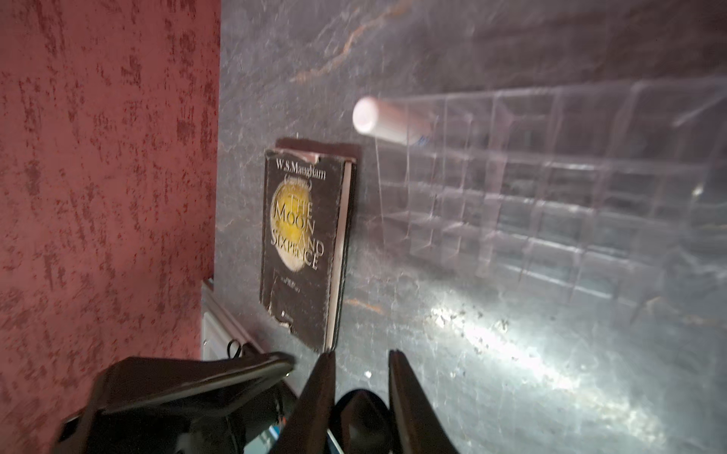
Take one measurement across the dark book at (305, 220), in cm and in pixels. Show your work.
Physical size ≈ 21.7 cm
Edges: (297, 336), (310, 152)
Apparent size = √((310 - 297)² + (336 - 152)²) = 184 px
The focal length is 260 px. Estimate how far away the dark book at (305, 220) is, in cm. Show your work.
Depth = focal length · physical size / apparent size = 260 · 21.7 / 184 = 30.7 cm
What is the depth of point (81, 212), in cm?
40.3
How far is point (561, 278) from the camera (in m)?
0.168
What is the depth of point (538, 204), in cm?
17.2
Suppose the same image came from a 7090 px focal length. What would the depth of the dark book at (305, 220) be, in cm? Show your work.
Depth = focal length · physical size / apparent size = 7090 · 21.7 / 184 = 836.2 cm
